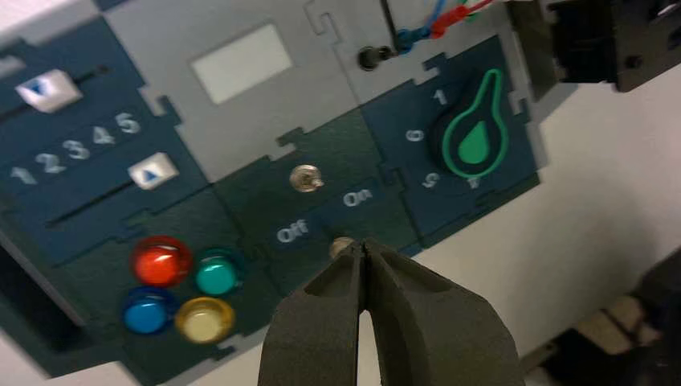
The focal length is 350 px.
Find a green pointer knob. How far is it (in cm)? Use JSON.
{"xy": [469, 132], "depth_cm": 20.4}
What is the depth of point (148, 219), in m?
0.20
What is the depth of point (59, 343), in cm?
21.0
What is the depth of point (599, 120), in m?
0.34
